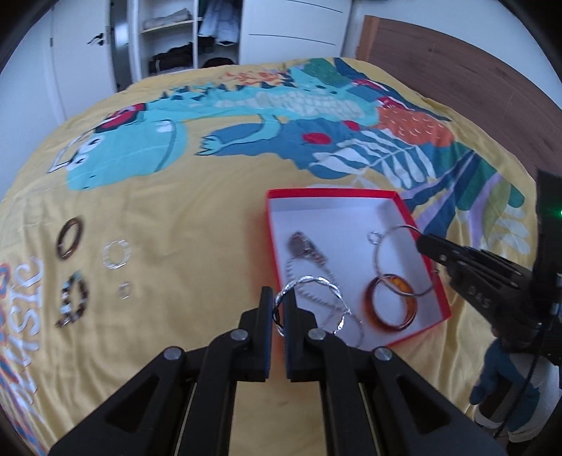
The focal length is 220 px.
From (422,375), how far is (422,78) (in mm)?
1178

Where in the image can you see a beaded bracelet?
(72, 302)

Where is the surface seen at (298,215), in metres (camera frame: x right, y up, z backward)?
(0.027, 0.029, -0.291)

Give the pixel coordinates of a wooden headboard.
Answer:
(457, 88)

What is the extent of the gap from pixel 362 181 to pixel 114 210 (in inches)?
16.28

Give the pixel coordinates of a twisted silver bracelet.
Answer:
(318, 280)

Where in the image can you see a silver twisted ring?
(117, 254)

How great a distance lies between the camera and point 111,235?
242 millimetres

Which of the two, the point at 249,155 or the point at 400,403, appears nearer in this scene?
the point at 400,403

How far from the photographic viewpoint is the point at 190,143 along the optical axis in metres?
0.376

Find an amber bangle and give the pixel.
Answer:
(404, 309)

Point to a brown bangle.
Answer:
[70, 239]

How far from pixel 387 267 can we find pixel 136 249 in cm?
33.2

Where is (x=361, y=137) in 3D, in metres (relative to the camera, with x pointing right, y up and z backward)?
(0.198, 0.237, -0.450)

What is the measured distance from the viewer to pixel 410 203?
1.065 feet

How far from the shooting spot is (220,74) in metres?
0.737

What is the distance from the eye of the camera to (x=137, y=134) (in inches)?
15.73

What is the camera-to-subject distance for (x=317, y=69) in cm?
74.9

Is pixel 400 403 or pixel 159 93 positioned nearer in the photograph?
pixel 400 403

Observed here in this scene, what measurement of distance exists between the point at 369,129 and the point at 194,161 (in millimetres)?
441

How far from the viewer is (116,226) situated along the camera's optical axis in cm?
25.0

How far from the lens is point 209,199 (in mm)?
294

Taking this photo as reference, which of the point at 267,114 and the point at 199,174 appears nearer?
the point at 199,174
